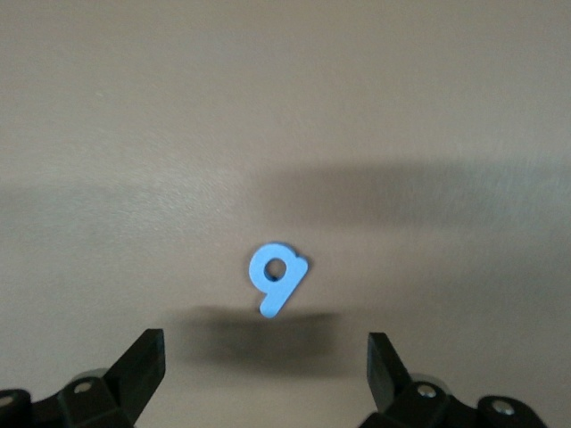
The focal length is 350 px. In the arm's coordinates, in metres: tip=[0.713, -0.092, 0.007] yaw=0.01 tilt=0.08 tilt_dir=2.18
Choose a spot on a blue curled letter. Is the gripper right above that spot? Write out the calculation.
Blue curled letter: at (278, 289)
Going straight down, the gripper lands at: (269, 339)
Gap right in the image ≈ 0.006 m
Gap up in the image ≈ 0.028 m
Image right, in the arm's axes = (cos(yaw), sin(yaw)) = (cos(0.01), sin(0.01)) = (1.000, 0.010)
Image up, in the arm's axes = (-sin(yaw), cos(yaw)) = (-0.010, 1.000)
Move = gap right · image right + gap up · image up = 0.006 · (1.000, 0.010) + 0.028 · (-0.010, 1.000) = (0.006, 0.028) m
Goal = tip + move = (0.713, -0.092) + (0.006, 0.028) = (0.719, -0.064) m
Distance to move = √(0.006² + 0.028²) = 0.029 m
Lined up (within 0.02 m)? 0.029 ≥ 0.02, so no
